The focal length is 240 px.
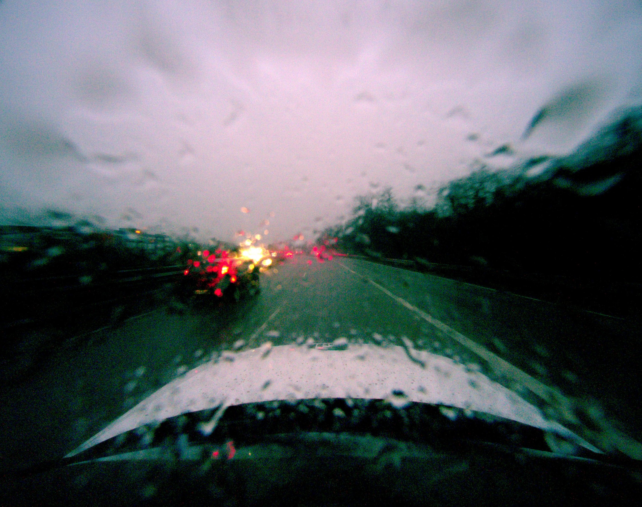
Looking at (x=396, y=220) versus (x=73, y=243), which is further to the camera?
(x=396, y=220)

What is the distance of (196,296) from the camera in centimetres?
576

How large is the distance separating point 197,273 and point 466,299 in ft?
26.1

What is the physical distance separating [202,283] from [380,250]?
29861mm

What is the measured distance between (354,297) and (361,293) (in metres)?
1.02

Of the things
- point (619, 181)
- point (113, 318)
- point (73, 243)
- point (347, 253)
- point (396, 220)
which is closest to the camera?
point (113, 318)

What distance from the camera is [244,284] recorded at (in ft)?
28.6

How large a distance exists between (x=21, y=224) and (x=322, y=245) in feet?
194

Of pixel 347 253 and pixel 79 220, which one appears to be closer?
pixel 79 220

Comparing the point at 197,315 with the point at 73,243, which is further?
the point at 73,243

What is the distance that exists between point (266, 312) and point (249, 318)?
0.65 m

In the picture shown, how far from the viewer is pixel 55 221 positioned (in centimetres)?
2304

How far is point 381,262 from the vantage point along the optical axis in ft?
110

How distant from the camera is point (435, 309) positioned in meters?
6.27

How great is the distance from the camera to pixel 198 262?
19.4 ft

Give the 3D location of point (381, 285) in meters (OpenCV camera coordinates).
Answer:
(2.51, 1.48, 10.68)

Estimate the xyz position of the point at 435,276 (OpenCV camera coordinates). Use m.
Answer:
(6.67, 1.49, 14.61)

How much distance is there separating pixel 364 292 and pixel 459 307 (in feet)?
11.2

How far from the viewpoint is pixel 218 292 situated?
6.27 meters

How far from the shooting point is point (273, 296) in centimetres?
876

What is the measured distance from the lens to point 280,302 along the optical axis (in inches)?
292

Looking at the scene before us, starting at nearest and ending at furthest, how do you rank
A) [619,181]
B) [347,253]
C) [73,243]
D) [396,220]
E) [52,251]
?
[619,181] → [52,251] → [73,243] → [396,220] → [347,253]

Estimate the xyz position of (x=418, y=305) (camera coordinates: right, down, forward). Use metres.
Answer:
(2.65, 1.49, 6.83)
